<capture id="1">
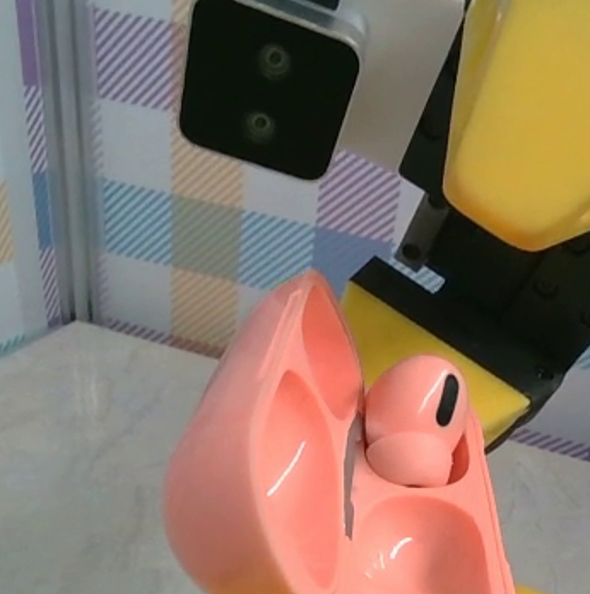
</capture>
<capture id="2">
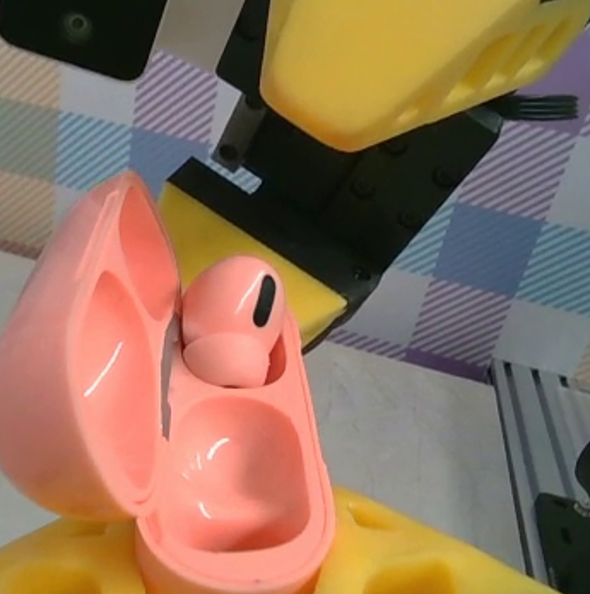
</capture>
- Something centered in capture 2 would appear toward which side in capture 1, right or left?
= right
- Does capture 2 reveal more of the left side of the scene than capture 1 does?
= no
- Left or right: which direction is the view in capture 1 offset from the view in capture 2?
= left
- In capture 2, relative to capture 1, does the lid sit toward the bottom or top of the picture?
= top
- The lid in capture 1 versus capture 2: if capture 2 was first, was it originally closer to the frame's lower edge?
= no
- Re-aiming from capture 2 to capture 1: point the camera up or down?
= up
